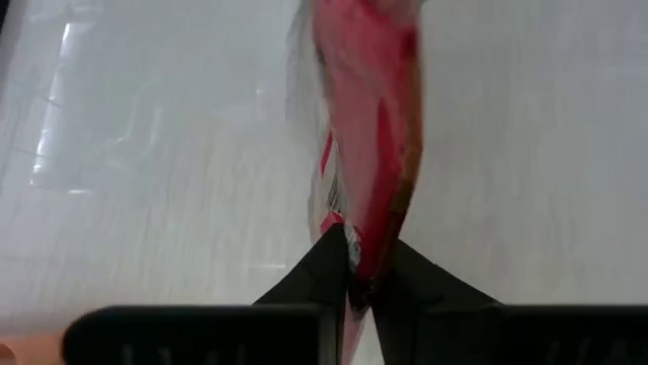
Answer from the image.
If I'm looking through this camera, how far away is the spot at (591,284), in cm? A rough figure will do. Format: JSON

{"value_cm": 19}

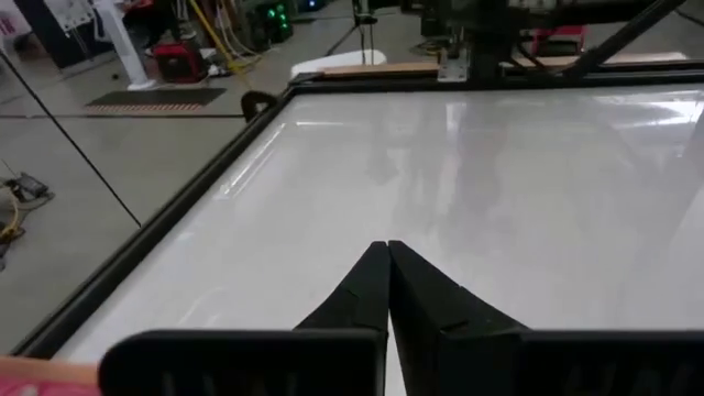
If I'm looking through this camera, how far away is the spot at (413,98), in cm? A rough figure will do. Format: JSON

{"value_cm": 64}

